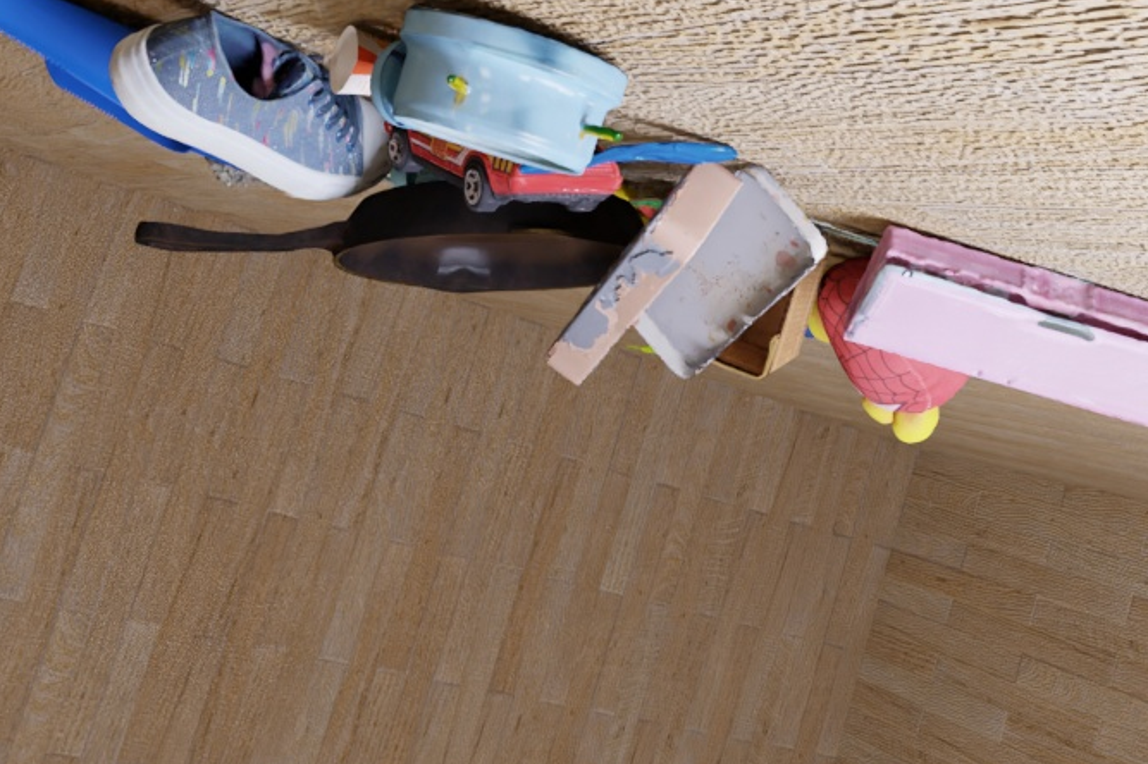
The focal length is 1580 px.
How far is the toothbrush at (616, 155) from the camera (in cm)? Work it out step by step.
Edge pixels: (521, 164), (737, 155)
Real size parallel to the image plane ≈ 12.3 cm
Size in the image = √((737 − 521)² + (164 − 155)²) = 216 px
Distance from the camera = focal length × real size ÷ size in the image = 1580 × 12.3 ÷ 216 = 90.0 cm
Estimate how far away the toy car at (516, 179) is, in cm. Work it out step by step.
Edge pixels: (390, 154), (619, 190)
Real size parallel to the image plane ≈ 14.3 cm
Size in the image = √((619 − 390)² + (190 − 154)²) = 232 px
Distance from the camera = focal length × real size ÷ size in the image = 1580 × 14.3 ÷ 232 = 97.4 cm
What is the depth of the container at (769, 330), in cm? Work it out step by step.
Edge pixels: (720, 366), (823, 268)
Real size parallel to the image plane ≈ 10.0 cm
Size in the image = √((823 − 720)² + (366 − 268)²) = 142 px
Distance from the camera = focal length × real size ÷ size in the image = 1580 × 10.0 ÷ 142 = 111.3 cm
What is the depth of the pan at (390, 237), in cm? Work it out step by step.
Edge pixels: (139, 224), (611, 269)
Real size parallel to the image plane ≈ 32.9 cm
Size in the image = √((611 − 139)² + (269 − 224)²) = 474 px
Distance from the camera = focal length × real size ÷ size in the image = 1580 × 32.9 ÷ 474 = 109.7 cm
